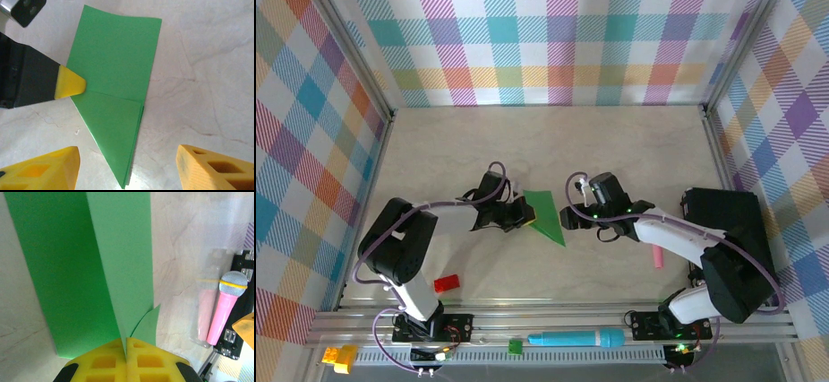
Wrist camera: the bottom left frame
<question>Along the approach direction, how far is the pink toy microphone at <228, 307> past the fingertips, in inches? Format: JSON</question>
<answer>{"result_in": 8.6}</answer>
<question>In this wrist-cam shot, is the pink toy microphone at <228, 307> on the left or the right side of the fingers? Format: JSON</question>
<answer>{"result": "right"}</answer>
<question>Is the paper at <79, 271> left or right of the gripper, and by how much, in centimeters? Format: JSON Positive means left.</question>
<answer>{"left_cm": 2.4}</answer>
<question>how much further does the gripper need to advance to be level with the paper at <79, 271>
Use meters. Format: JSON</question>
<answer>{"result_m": 0.008}</answer>
